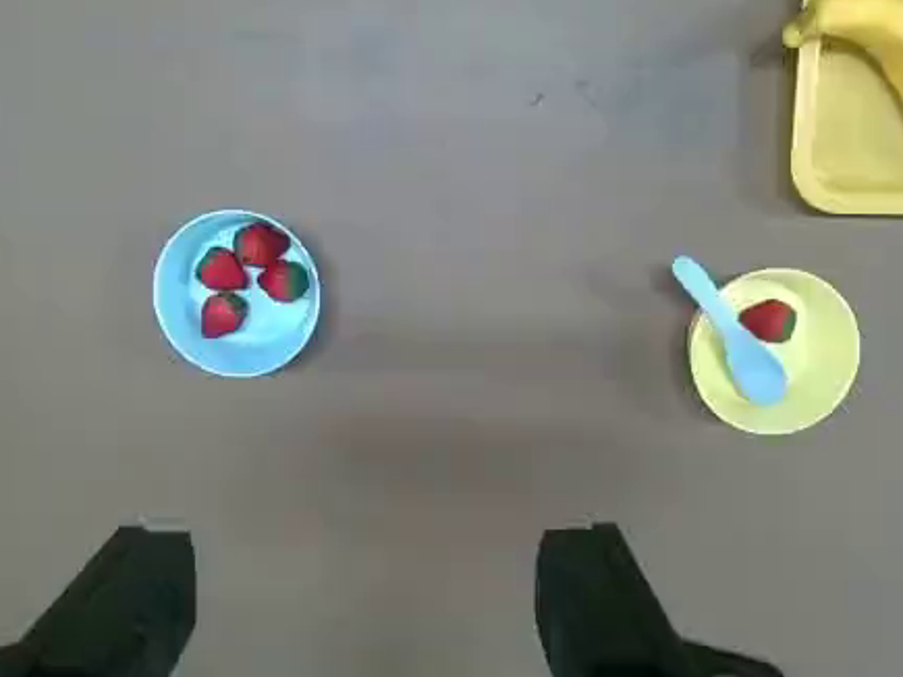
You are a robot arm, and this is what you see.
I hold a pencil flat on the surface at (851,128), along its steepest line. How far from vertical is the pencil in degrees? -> 89
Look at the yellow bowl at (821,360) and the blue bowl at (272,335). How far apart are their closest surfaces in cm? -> 27.1
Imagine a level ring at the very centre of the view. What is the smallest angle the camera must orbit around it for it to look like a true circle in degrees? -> 12
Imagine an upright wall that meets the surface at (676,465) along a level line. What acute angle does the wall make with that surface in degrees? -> 90
